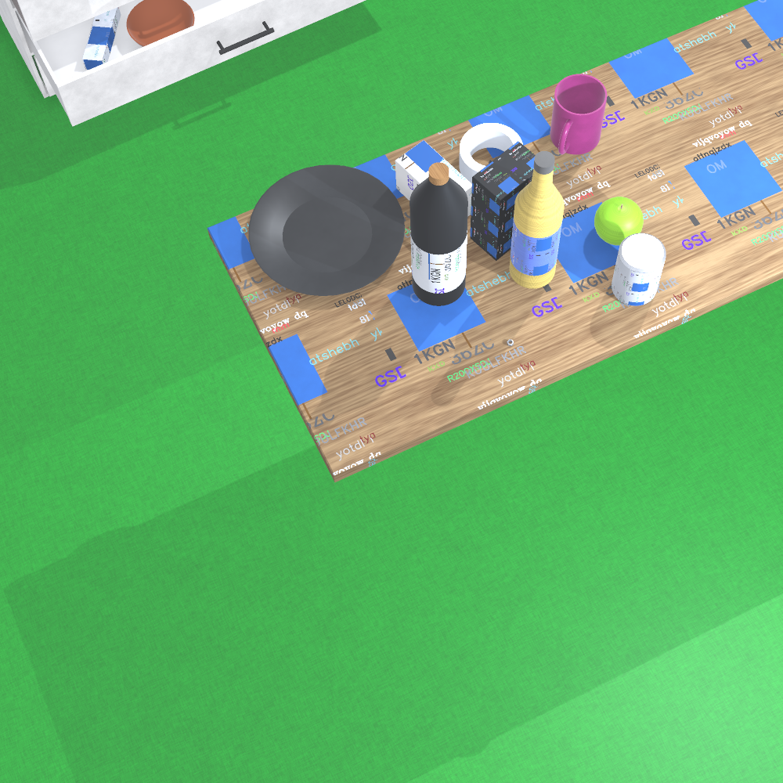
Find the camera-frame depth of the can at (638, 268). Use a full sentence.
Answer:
In this image, the depth of the can at (638, 268) is roughly 7 feet.
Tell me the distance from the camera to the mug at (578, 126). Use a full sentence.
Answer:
Seen from the camera, the mug at (578, 126) lies at a depth of 8 feet.
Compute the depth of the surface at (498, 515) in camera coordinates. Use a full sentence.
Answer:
The surface at (498, 515) appears at a camera distance of 9 feet.
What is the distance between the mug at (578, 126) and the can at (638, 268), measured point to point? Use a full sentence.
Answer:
distance from the mug at (578, 126) to the can at (638, 268) is roughly 1 foot
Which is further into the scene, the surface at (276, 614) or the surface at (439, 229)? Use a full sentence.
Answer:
For the surface at (276, 614) versus the surface at (439, 229), the deeper object is the surface at (276, 614).
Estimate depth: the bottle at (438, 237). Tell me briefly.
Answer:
The camera depth at the bottle at (438, 237) is 7 feet.
